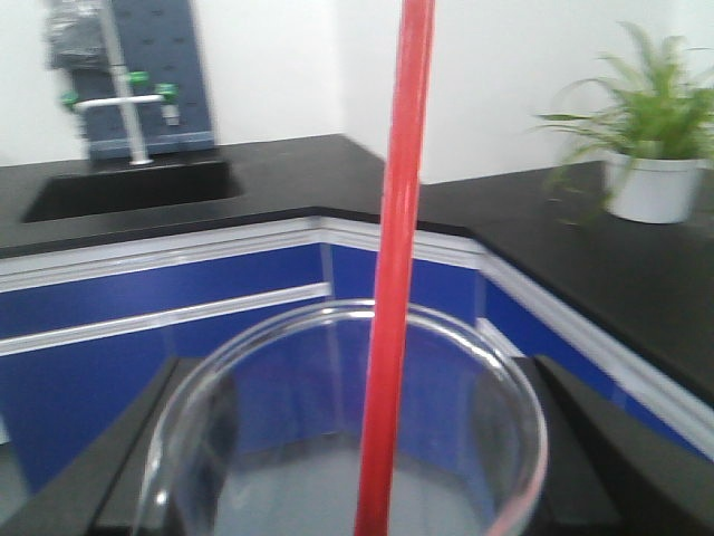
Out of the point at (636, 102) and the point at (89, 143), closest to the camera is the point at (636, 102).
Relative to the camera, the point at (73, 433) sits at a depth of 4.3 ft.
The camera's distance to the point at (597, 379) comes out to 2.6 ft.
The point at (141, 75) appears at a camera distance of 5.1 ft.
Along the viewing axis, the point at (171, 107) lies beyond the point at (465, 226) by 1.2 ft.
